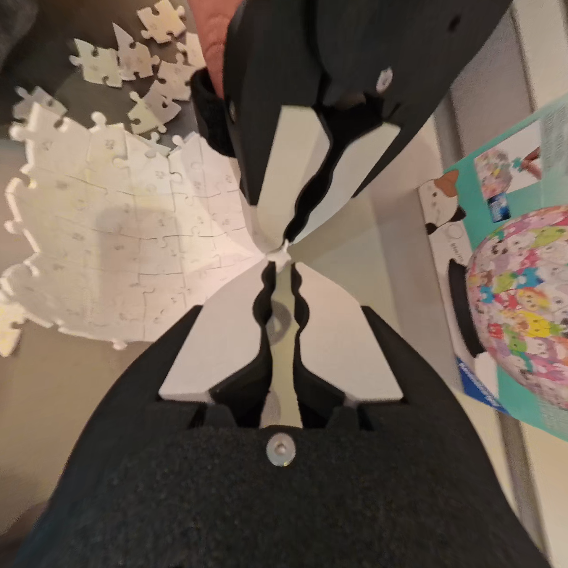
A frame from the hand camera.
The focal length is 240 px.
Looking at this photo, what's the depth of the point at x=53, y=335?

167 mm or so.

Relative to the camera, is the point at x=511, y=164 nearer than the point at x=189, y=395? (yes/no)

No

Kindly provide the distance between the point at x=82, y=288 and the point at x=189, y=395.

I'd say 105 mm.

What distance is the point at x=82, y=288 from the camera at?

Close to 125 mm.

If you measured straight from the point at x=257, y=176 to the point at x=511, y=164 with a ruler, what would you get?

Around 158 mm.

